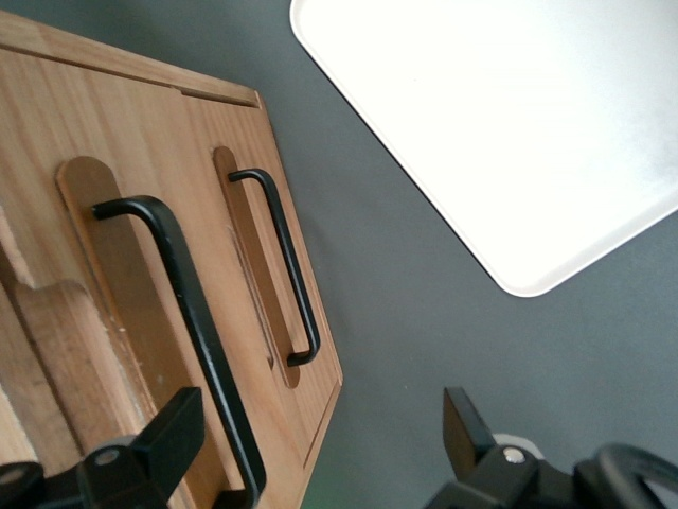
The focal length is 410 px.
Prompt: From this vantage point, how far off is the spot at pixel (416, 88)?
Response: 394 mm

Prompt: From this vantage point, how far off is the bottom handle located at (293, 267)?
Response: 332 mm

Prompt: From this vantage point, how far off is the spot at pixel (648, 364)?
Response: 423 mm

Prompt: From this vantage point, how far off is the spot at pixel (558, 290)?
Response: 421 mm

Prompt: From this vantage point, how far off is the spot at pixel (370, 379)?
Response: 495 mm

